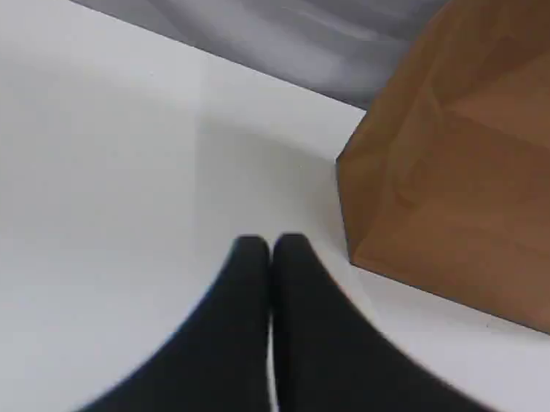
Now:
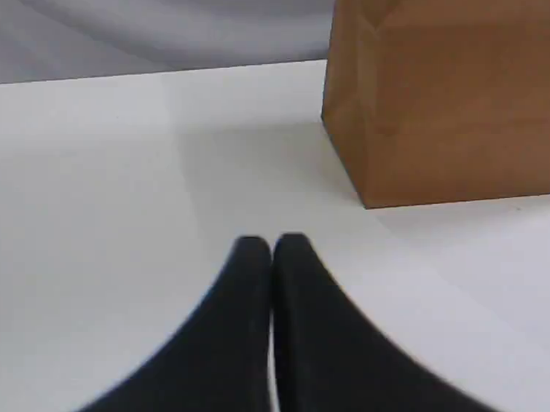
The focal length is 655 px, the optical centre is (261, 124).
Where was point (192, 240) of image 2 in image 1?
[185, 223]
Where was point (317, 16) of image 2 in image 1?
[350, 60]
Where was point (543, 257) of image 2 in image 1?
[496, 381]
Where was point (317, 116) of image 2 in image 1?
[334, 157]
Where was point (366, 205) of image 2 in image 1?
[351, 260]
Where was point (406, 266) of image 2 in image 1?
hidden
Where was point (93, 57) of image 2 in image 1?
[133, 6]
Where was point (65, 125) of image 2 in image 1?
[102, 61]
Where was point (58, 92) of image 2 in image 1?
[105, 27]
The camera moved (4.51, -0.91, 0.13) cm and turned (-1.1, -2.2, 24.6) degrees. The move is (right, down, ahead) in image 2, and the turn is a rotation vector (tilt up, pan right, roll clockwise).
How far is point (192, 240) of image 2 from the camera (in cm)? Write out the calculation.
Match in image 1: (185, 223)
Lens distortion: small
With the camera's turn undone = (185, 223) rotated by (1.1, 2.2, -24.6) degrees = (255, 228)
Shift in x = 255 - 192 = 63 px
Pixels from centre = 255 - 261 = -6 px
Depth = (focal length * move right - pixels from centre * move ahead) / shift = (655 * 4.51 - (-6) * 0.13) / 63 = (2954.05 - (-0.78)) / 63 = 2954.83 / 63 = 46.9 cm
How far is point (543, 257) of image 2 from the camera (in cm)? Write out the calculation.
Match in image 1: (496, 381)
Lens distortion: small
With the camera's turn undone = (496, 381) rotated by (1.1, 2.2, -24.6) degrees = (607, 244)
Shift in x = 607 - 543 = 64 px
Pixels from centre = 607 - 261 = 346 px
Depth = (focal length * move right - pixels from centre * move ahead) / shift = (655 * 4.51 - 346 * 0.13) / 64 = (2954.05 - 44.98) / 64 = 2909.07 / 64 = 45.5 cm
